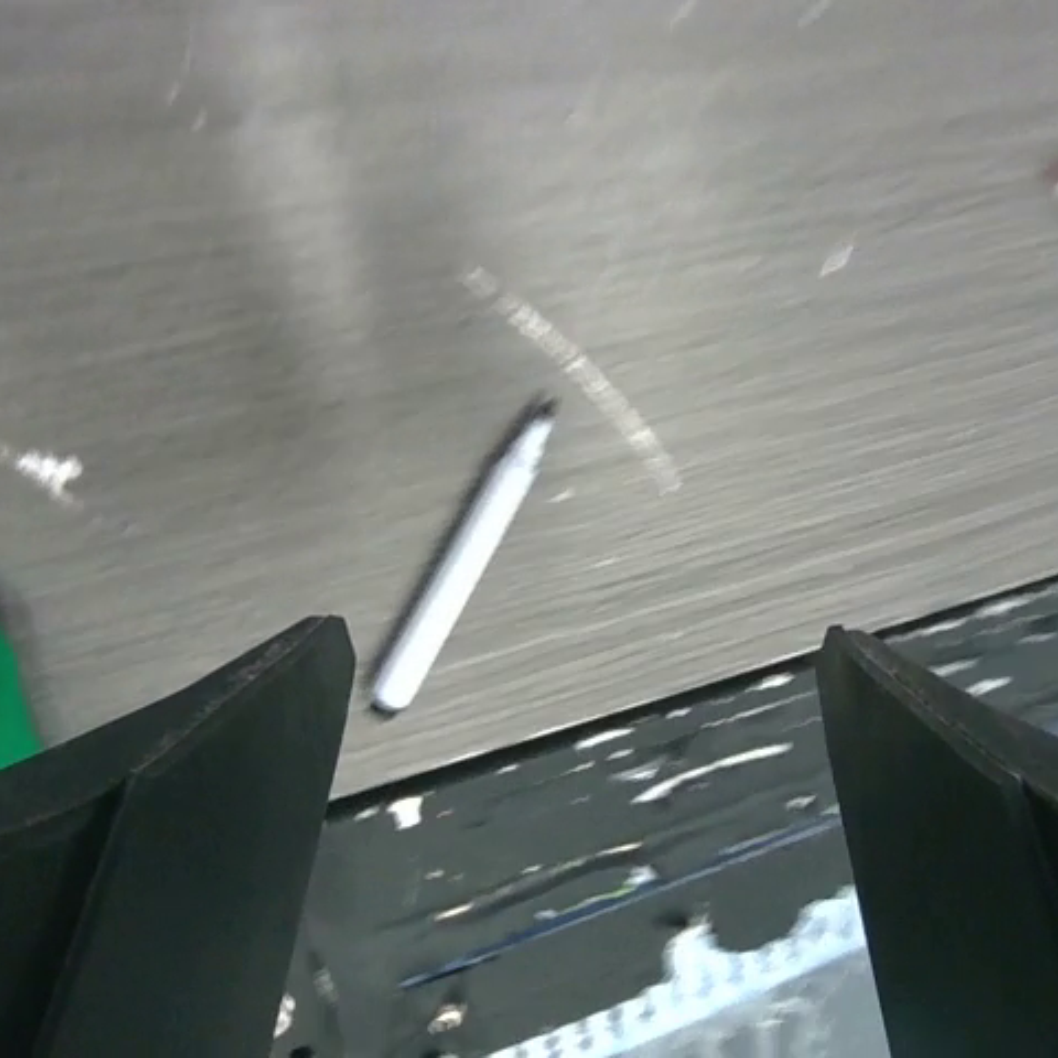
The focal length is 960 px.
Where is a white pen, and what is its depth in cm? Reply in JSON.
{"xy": [494, 505], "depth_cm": 22.9}
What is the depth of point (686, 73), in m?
0.21
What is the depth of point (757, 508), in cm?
26.3
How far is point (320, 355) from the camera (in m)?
0.21
